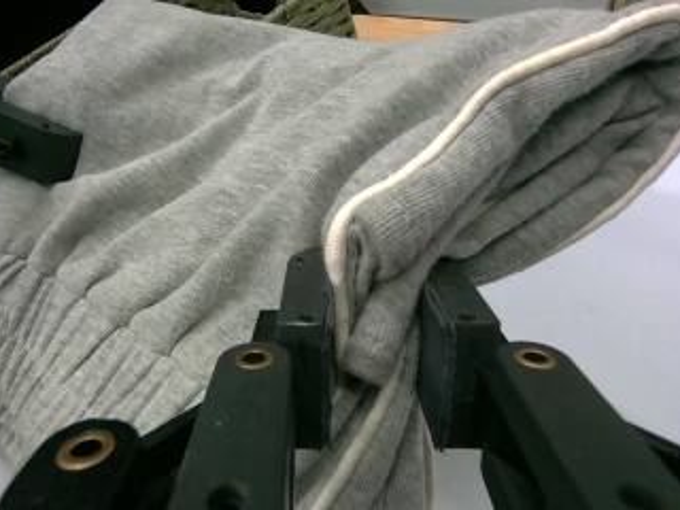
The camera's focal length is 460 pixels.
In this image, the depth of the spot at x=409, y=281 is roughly eighty-two millimetres.
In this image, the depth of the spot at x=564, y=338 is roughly two hundred forty-seven millimetres.
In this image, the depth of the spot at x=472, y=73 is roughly ninety-one millimetres.
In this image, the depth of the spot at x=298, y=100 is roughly one hundred thirty-two millimetres.
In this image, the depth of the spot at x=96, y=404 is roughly one hundred twenty millimetres.
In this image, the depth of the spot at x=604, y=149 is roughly ninety-one millimetres.
